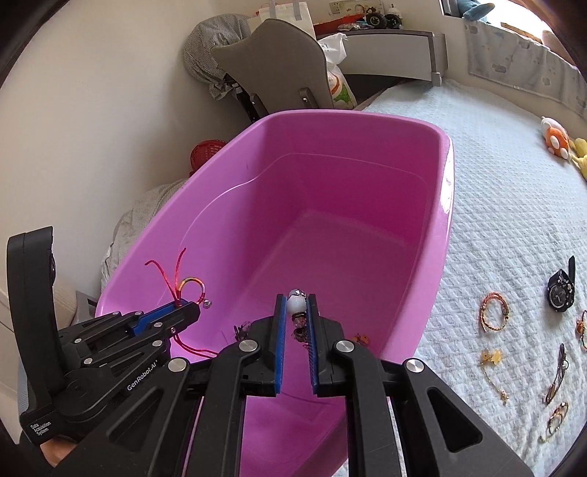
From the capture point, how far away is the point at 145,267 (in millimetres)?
206

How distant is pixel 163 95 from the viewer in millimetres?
753

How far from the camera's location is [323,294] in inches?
12.23

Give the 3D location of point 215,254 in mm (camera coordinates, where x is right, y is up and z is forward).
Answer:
(-105, -5, 285)

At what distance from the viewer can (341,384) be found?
0.063 meters

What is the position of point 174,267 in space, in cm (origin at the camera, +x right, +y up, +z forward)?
(-14.2, -1.9, 23.7)

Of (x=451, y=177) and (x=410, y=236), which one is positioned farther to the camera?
(x=410, y=236)

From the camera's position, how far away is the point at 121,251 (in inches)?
28.11

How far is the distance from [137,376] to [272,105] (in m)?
0.923

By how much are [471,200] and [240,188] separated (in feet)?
1.315

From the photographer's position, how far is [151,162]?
34.31 inches

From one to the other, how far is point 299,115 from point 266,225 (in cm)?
17.4

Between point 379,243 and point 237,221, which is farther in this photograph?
point 379,243

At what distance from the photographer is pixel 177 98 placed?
0.808m

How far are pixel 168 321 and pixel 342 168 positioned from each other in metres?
0.274

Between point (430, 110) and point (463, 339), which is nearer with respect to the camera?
point (463, 339)

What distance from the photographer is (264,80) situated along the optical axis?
0.633m
